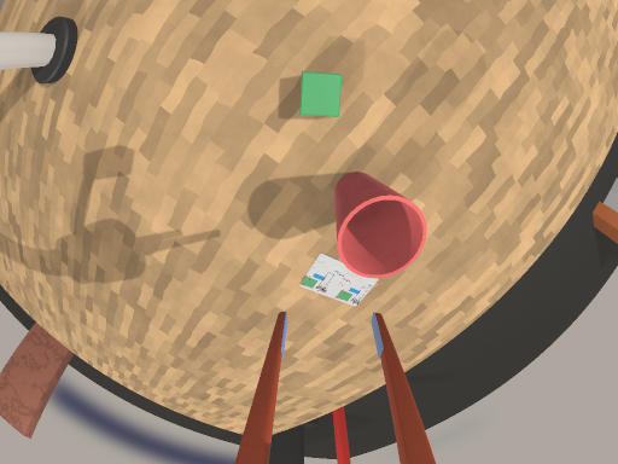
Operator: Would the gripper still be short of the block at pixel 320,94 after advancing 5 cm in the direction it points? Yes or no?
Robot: yes
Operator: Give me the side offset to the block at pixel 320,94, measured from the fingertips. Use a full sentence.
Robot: The side offset from the fingertips to the block at pixel 320,94 works out to 0.5 cm left.
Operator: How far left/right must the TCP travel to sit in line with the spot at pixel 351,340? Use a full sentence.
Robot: To line the gripper up with the spot at pixel 351,340, it needs to move 5.2 cm right.
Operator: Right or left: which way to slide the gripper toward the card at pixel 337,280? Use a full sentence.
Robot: For alignment with the card at pixel 337,280, the direction of travel is right.
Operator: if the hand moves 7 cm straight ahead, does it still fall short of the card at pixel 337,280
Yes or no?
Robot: yes
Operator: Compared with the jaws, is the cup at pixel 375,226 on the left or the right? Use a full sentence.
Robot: With respect to the fingers, the cup at pixel 375,226 is located on the right.
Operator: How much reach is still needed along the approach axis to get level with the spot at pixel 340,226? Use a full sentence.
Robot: The forward offset of the spot at pixel 340,226 from the gripper's fingertips along the gripper's axis is 5.6 cm.
